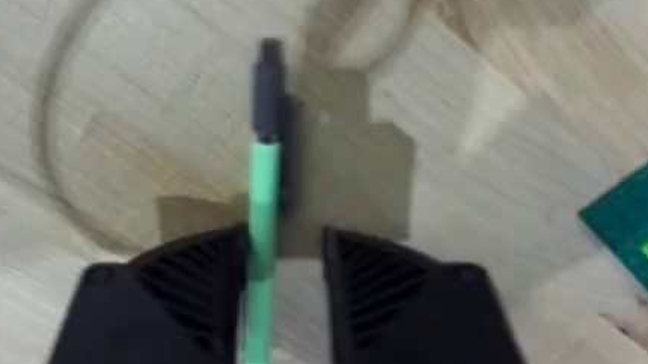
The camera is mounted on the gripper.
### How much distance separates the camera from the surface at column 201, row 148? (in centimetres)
19.0 cm.

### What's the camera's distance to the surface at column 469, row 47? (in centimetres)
18.3 cm.

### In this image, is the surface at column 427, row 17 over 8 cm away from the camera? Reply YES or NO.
YES.

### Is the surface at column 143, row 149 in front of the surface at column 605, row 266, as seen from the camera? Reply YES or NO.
YES.

